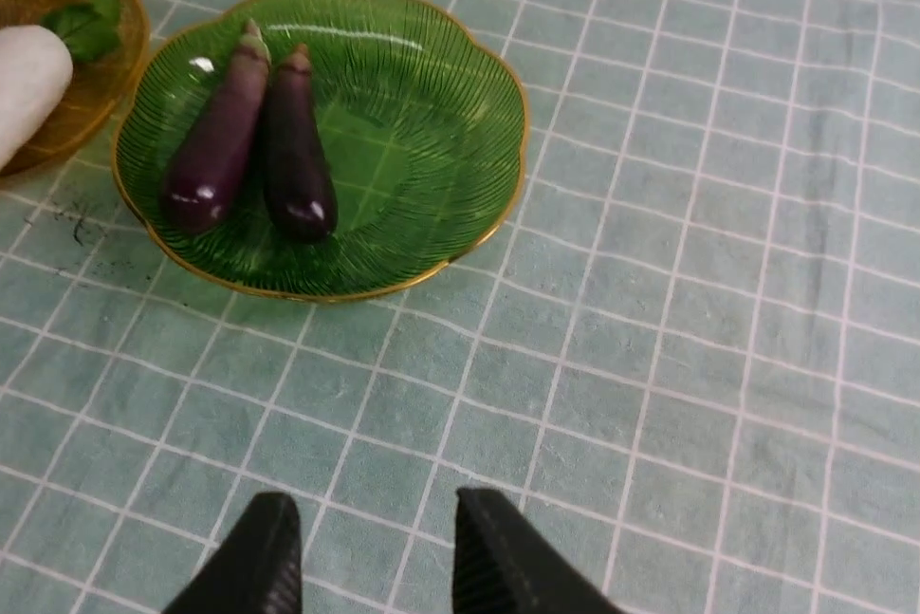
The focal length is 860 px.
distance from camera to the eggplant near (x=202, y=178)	19in
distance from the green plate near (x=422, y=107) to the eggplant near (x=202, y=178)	6in
